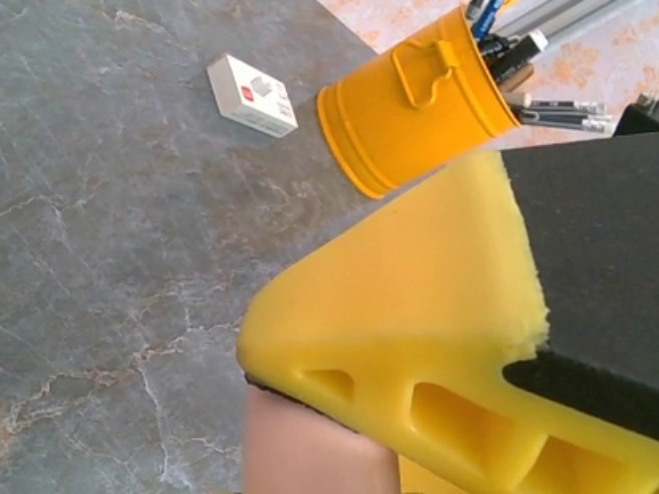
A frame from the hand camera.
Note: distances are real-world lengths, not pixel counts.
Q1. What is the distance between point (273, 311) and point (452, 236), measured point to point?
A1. 2.3 centimetres

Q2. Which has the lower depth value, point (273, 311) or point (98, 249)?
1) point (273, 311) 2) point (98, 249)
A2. 1)

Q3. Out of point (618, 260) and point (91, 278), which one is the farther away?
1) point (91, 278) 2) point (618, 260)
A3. 1)

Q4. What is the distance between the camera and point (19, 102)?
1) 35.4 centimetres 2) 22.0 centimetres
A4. 2)

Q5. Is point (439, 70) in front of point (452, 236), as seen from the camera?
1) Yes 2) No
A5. 2)

